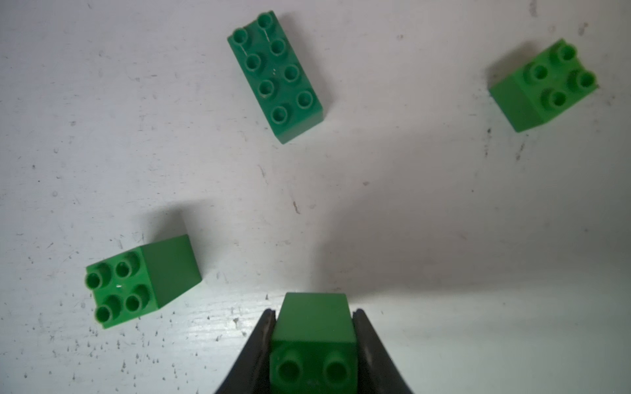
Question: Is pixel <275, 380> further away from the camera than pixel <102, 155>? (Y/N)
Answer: N

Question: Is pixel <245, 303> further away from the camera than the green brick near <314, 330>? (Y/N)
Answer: Y

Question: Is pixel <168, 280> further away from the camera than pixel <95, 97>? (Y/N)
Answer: N

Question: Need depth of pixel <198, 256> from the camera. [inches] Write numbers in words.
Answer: six inches

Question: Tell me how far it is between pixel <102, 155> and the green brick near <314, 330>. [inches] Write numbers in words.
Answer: seven inches

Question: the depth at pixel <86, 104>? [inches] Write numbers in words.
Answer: six inches

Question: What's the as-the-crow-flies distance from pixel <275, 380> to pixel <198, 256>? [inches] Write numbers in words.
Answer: four inches

